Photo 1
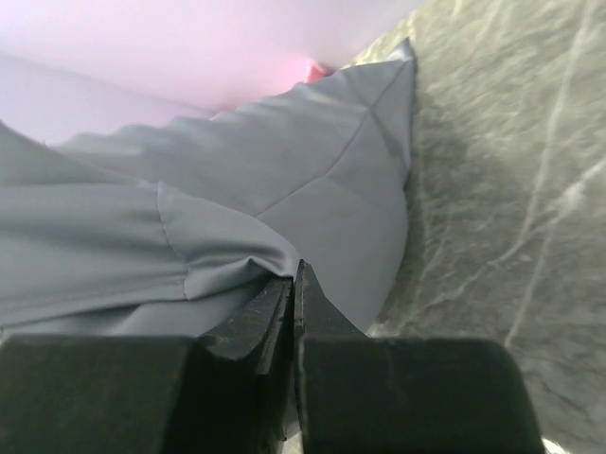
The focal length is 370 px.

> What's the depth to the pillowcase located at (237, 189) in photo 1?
Roughly 241 millimetres.
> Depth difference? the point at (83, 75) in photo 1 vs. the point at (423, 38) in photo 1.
The point at (83, 75) in photo 1 sits 353 millimetres further back.
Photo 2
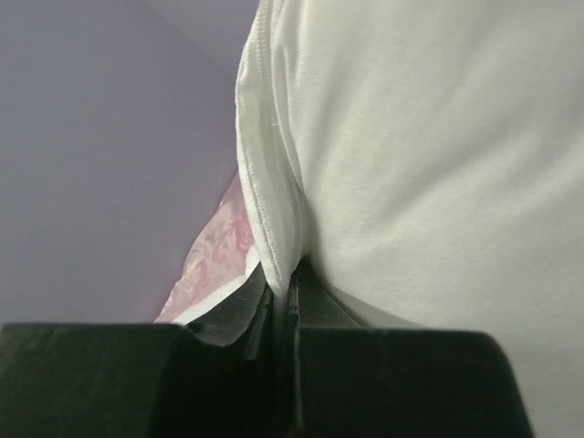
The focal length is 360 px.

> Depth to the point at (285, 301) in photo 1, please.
102 millimetres.
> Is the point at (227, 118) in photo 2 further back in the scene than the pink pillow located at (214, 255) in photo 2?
yes
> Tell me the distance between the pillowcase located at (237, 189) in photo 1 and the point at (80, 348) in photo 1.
roughly 212 millimetres
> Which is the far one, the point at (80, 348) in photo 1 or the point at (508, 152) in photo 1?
The point at (508, 152) in photo 1 is the more distant one.
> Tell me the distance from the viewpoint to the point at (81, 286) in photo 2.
Roughly 667 millimetres.
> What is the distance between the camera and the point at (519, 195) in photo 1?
296 millimetres or so.
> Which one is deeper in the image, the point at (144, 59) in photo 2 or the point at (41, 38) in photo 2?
The point at (144, 59) in photo 2, by depth.
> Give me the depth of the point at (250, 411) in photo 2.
Estimated at 68 millimetres.
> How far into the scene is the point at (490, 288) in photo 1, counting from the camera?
Its depth is about 305 millimetres.
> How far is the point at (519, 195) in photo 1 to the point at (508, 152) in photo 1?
I'd say 40 millimetres.
